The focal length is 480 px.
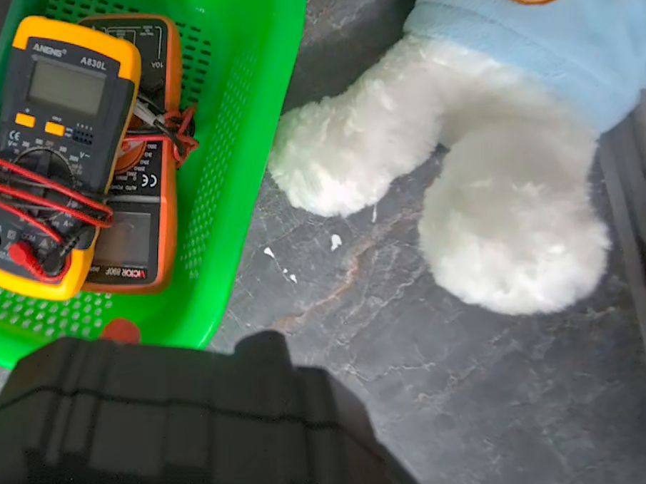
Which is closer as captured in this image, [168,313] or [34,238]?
[34,238]

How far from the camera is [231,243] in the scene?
0.816ft

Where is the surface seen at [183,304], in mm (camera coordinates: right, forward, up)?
(-78, 261, -33)

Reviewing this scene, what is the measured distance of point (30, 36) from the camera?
21.7 centimetres

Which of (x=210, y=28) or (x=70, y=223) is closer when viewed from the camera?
(x=70, y=223)

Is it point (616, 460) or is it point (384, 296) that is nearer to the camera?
point (384, 296)

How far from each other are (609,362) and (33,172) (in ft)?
1.316

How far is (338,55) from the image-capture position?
34.7 centimetres

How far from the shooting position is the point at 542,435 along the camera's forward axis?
40.7cm

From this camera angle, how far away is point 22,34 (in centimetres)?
21.6

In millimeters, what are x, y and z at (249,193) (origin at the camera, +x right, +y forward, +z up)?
(-39, 247, 23)

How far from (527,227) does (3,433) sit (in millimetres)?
216

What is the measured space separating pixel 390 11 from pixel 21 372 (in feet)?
1.127

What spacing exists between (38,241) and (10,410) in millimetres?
197

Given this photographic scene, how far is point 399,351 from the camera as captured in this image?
379 mm

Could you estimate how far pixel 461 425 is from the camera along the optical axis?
39.5 cm

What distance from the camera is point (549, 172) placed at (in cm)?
25.2

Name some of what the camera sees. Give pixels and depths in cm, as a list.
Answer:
- blurred black ribbed multimeter (165, 442): 6.6 cm
